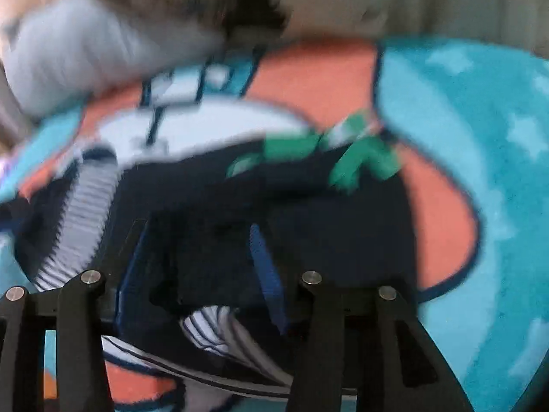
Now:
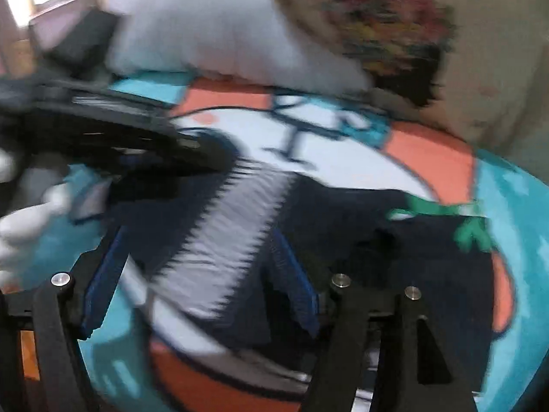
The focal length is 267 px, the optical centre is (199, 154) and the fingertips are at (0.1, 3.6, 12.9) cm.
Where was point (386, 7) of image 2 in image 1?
out of view
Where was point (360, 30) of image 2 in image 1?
out of view
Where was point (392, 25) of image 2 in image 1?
out of view
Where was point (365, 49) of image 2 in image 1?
[192, 3]
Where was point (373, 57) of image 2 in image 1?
[202, 5]
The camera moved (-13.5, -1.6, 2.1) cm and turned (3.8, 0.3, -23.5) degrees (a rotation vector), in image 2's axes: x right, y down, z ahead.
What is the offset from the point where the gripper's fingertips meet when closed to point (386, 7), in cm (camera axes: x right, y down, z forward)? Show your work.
In image 1: out of view, so can't triangulate
Depth by eye ≈ 18.3 cm
Right of the camera ≈ 18.4 cm
Down from the camera ≈ -14.4 cm
Offset = (right, down, depth) - fingertips = (18.4, -14.4, 18.3) - (0.1, 3.6, 12.9) = (18.3, -18.0, 5.4) cm
Between the fingers? no
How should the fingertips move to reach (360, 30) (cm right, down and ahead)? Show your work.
In image 1: out of view, so can't triangulate
Depth by eye ≈ 22.7 cm
Right of the camera ≈ 17.4 cm
Down from the camera ≈ -13.4 cm
Offset = (right, down, depth) - fingertips = (17.4, -13.4, 22.7) - (0.1, 3.6, 12.9) = (17.3, -17.0, 9.8) cm
Between the fingers? no
